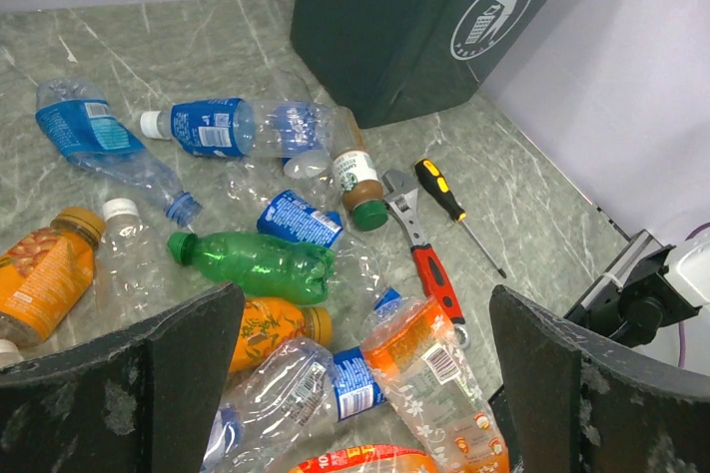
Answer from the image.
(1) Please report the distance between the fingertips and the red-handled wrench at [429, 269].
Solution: ~0.379 m
